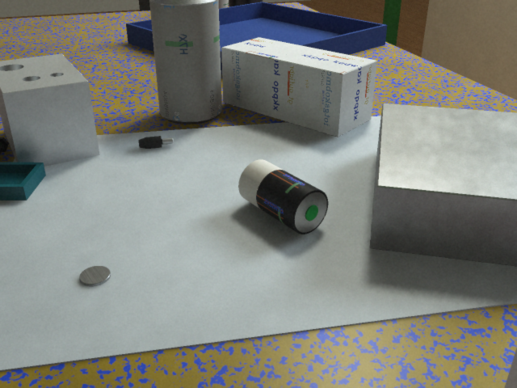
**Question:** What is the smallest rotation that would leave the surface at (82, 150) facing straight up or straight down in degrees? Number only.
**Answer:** 90

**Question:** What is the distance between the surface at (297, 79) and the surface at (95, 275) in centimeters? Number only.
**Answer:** 29.1

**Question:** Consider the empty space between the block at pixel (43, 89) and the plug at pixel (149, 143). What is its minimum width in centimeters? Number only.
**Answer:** 3.5

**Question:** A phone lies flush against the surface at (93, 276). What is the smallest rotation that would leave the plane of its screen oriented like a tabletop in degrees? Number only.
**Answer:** 0

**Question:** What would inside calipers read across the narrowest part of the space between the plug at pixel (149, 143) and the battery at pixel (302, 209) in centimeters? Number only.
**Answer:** 12.5

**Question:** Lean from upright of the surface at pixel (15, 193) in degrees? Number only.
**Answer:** 0

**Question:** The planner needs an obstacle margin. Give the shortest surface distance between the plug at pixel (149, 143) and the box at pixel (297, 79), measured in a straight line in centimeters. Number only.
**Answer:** 11.5

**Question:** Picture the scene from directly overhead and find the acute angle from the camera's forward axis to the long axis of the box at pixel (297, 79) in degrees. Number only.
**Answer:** 49

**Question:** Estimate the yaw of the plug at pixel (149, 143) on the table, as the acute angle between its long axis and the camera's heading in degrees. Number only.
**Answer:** 76

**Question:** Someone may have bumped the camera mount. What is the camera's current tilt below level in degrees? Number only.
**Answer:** 29

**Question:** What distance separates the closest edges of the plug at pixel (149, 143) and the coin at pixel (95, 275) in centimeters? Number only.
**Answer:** 17.9

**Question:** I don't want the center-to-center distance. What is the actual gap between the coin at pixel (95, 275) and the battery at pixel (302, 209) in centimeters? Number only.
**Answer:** 11.2

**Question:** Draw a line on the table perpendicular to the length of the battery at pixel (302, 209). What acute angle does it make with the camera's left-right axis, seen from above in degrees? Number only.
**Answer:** 38

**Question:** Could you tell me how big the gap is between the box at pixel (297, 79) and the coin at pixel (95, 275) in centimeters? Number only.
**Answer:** 27.2

